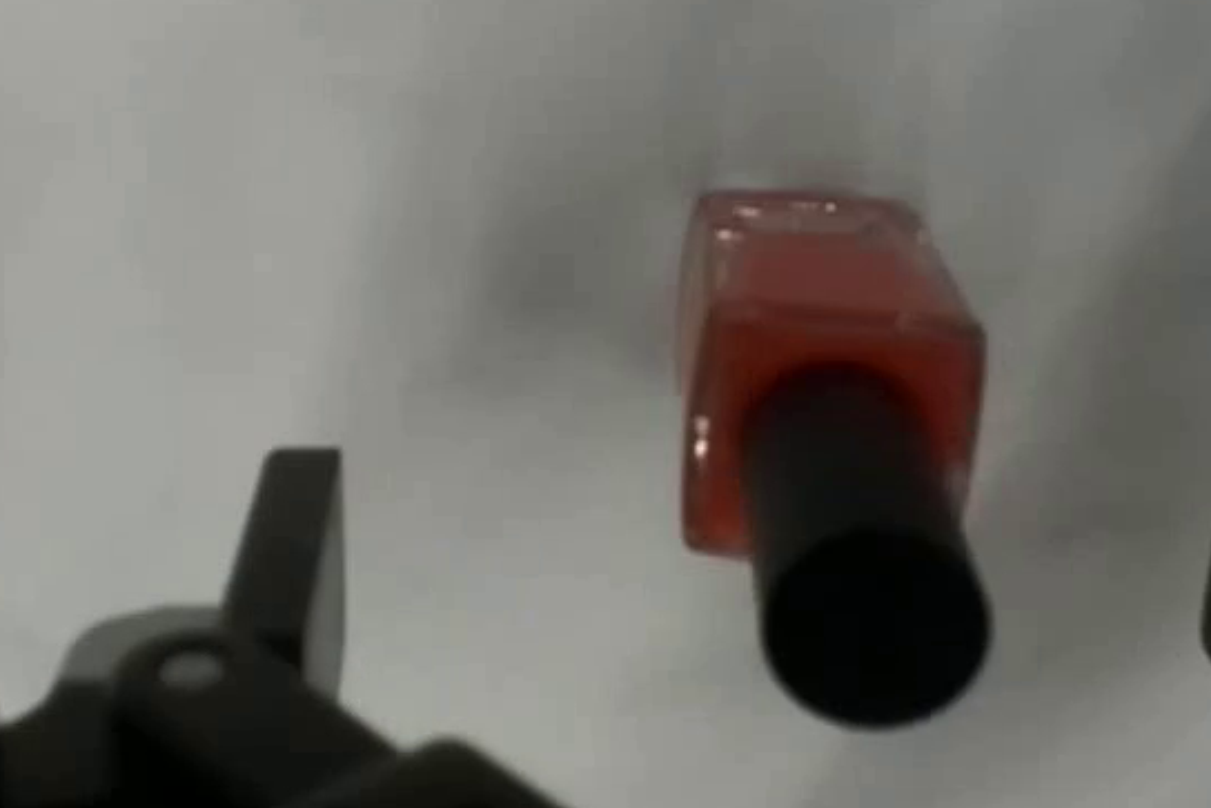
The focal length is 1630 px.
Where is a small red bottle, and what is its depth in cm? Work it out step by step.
Location: (829, 334)
Endpoints: (682, 462), (971, 455)
Apparent size = sqrt((971 - 682)^2 + (462 - 455)^2) = 289 px
Real size: about 2.7 cm
Depth = focal length * real size / apparent size = 1630 * 2.7 / 289 = 15.2 cm
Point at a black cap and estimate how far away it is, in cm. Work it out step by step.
Location: (869, 579)
Endpoints: (755, 580), (953, 514)
Apparent size = sqrt((953 - 755)^2 + (580 - 514)^2) = 209 px
Real size: about 1.7 cm
Depth = focal length * real size / apparent size = 1630 * 1.7 / 209 = 13.3 cm
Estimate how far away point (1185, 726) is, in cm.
20.8
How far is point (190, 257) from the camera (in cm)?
20.7
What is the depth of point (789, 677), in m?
0.128
